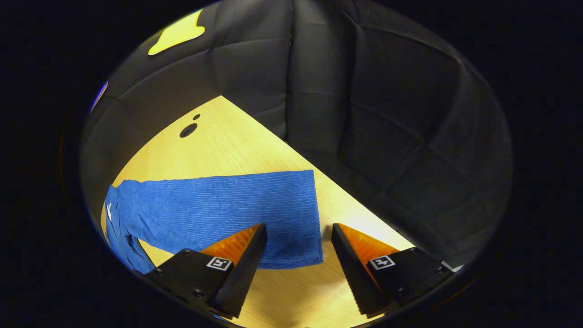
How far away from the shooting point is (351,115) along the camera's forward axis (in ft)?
1.59

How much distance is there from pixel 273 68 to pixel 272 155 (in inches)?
19.37

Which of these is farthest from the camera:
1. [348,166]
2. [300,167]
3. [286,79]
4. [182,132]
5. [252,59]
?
[348,166]

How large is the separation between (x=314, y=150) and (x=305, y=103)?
0.934 feet

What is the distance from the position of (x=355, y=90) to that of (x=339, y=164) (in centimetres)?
42.5

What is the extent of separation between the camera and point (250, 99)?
505mm

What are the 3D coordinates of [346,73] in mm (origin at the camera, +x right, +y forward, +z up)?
(180, 369, 358)

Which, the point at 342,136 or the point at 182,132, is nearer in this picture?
the point at 182,132

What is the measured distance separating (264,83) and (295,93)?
0.444 feet

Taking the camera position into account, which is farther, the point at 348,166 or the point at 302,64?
the point at 348,166

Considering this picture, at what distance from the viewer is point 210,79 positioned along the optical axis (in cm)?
32.8

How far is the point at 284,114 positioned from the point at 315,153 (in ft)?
0.92

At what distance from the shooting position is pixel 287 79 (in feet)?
1.67

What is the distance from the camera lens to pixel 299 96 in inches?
21.35

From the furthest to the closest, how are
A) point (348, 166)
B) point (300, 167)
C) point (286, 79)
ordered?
point (348, 166), point (286, 79), point (300, 167)

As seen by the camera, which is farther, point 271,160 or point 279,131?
point 279,131

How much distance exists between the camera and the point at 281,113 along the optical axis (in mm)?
669

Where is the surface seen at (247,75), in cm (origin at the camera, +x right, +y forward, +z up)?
(-16.3, 40.7, 37.2)

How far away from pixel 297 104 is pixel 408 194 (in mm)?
650

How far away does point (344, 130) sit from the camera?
0.57 m

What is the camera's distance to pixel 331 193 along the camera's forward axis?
0.15m

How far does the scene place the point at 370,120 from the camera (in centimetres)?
43.6

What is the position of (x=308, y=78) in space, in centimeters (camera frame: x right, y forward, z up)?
(6.0, 45.5, 38.1)
